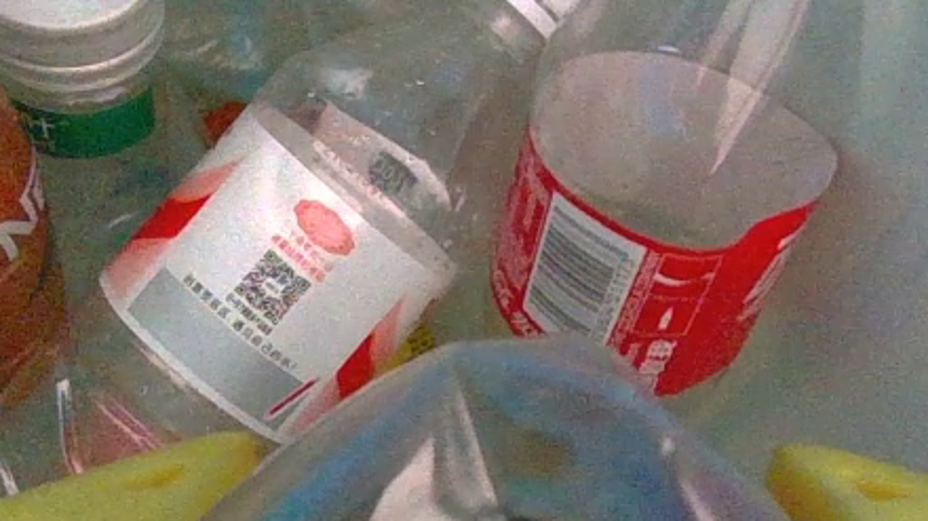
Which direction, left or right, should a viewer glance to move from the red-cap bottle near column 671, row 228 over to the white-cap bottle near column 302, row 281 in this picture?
left
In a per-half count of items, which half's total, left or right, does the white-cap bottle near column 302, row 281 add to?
left
